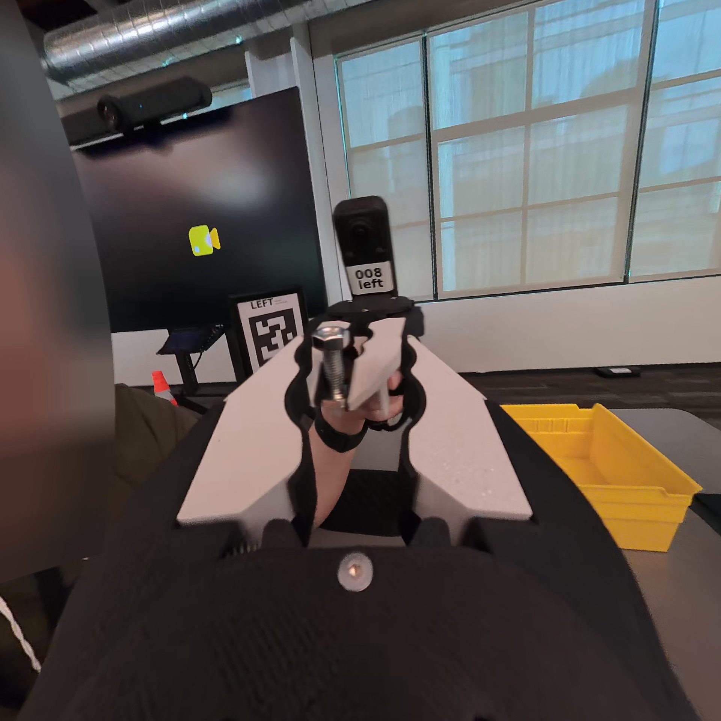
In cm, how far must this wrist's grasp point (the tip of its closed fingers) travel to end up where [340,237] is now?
13.3

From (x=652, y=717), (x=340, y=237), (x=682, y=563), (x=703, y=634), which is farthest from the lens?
(x=682, y=563)

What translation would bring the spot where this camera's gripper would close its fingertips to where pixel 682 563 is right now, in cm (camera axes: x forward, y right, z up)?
(19.7, 37.5, -24.8)

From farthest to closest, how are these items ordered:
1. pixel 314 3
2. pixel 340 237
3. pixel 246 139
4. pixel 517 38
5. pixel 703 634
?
pixel 517 38
pixel 314 3
pixel 246 139
pixel 703 634
pixel 340 237

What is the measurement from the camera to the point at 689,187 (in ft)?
7.509

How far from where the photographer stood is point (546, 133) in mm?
2369

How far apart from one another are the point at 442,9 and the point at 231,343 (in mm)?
2835

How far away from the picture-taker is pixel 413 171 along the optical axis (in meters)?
2.633

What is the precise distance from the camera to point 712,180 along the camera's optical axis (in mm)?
2252

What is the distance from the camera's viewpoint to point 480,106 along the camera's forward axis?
7.894 ft

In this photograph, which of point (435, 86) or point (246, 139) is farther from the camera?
point (435, 86)

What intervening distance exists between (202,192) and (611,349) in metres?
3.263

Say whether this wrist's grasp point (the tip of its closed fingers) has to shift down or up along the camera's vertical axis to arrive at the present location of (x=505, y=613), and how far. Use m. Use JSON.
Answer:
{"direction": "down", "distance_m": 0.051}

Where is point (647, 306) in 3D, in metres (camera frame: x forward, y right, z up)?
(2.502, 2.372, 0.443)

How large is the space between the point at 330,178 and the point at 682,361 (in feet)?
11.172

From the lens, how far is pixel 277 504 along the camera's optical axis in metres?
0.068

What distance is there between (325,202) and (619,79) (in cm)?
232.2

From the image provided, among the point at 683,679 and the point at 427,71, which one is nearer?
the point at 683,679

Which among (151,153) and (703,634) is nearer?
(703,634)

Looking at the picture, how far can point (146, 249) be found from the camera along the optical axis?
1626 millimetres

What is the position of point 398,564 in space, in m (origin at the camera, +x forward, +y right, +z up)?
(0.051, 0.006, -0.034)

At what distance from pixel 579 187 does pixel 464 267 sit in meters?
1.028

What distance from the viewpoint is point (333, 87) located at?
8.217 feet

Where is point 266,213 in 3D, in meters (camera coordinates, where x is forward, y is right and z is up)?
(1.434, -0.446, 0.695)

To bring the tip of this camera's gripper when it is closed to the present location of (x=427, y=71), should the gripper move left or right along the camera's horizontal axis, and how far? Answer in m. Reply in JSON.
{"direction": "right", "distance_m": 0.538}

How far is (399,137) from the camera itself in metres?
2.577

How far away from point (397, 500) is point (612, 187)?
3138mm
